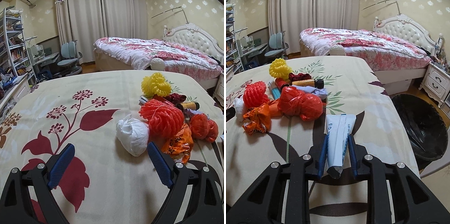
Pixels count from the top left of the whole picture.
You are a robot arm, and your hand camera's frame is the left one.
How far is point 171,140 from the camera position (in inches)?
4.81

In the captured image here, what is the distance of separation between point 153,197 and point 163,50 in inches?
41.28

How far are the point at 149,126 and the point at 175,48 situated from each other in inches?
62.62

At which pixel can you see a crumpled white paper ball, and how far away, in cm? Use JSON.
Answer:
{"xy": [132, 136], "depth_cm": 13.2}

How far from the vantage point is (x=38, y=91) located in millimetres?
355

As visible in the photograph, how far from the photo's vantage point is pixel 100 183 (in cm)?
11.8

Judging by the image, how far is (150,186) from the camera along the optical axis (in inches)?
4.26

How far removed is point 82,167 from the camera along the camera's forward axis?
0.14 metres

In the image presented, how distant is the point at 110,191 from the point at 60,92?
1.013 feet

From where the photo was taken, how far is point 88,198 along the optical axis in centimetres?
10.1

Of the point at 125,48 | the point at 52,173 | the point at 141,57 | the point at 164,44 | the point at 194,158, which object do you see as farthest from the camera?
the point at 164,44

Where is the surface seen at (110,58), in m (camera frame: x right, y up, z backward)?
(-0.011, 0.616, -1.110)

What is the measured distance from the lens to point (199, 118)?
136 mm

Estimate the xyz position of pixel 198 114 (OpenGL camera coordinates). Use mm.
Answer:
(154, -3, -141)

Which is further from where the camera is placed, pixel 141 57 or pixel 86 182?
pixel 141 57

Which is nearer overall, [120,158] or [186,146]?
[186,146]

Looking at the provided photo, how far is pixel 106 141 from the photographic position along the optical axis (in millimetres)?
169

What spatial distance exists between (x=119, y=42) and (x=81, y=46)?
1.47 m
